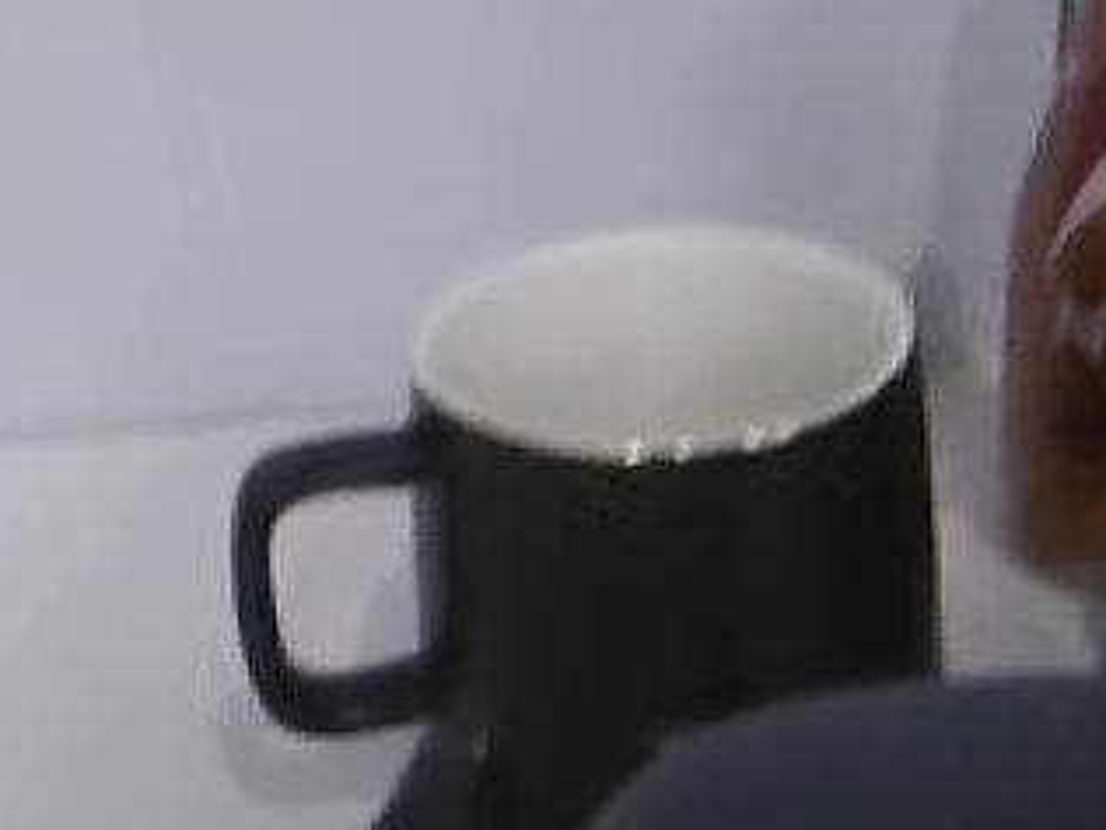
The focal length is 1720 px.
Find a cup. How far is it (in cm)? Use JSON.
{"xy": [659, 453], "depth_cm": 23.6}
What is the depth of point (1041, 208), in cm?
32.3
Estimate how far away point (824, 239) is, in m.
0.417
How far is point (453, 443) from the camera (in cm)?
25.2
